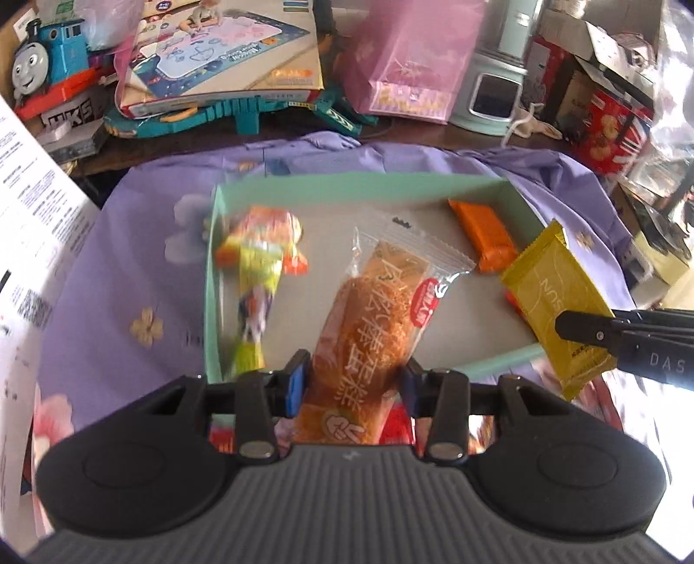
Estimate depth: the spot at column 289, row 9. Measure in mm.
approximately 400 millimetres
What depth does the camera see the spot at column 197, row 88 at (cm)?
approximately 37.6 centimetres
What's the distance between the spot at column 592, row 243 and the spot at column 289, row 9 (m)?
approximately 0.658 metres
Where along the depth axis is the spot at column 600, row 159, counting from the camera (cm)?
approximately 61.7 centimetres
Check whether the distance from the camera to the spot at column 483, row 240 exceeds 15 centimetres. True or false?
true
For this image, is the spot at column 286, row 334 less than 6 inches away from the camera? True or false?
false
